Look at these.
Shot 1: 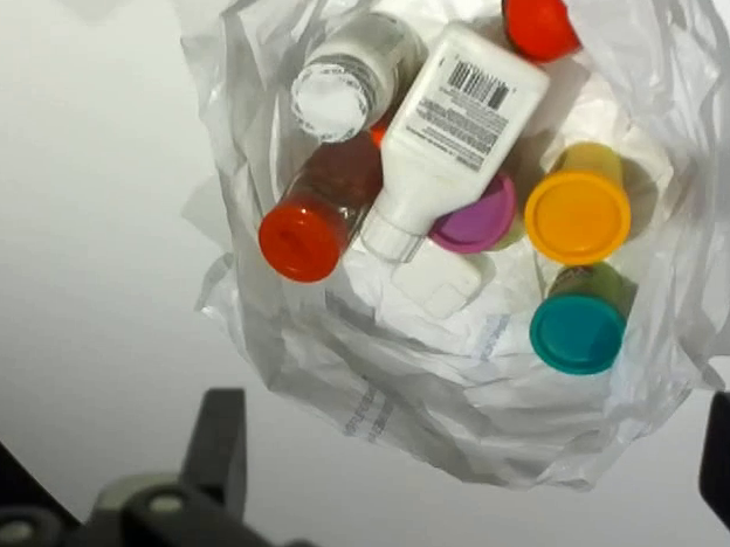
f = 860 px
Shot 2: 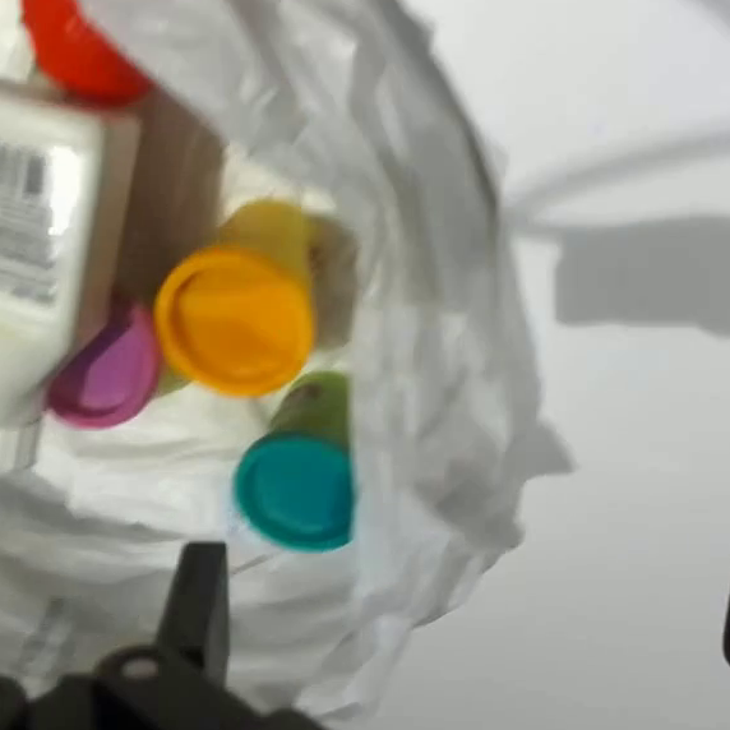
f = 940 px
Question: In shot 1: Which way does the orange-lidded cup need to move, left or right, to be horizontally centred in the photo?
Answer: Left.

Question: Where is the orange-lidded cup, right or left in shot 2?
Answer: Left.

